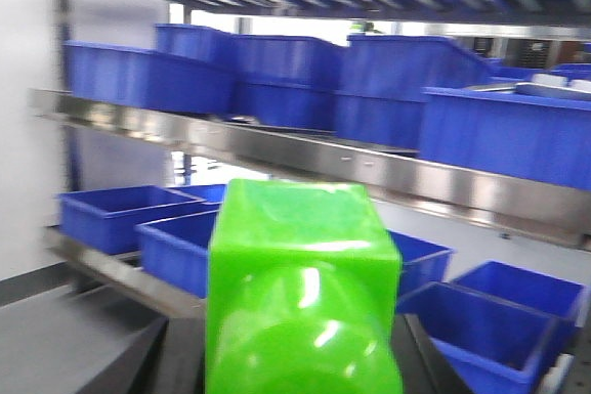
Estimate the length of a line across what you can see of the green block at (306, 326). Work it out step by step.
True size ≈ 3.4 cm
Edges: (206, 326), (392, 326)
Size in the image = 392 - 206 = 186 px
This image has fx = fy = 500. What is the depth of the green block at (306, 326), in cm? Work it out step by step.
Distance = focal length × true size / size in the image = 500 × 3.4 / 186 = 9.1 cm
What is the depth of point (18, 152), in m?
2.00
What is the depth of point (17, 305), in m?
2.13
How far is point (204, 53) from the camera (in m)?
1.94
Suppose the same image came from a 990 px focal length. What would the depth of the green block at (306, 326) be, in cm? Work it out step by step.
Distance = focal length × true size / size in the image = 990 × 3.4 / 186 = 18.1 cm
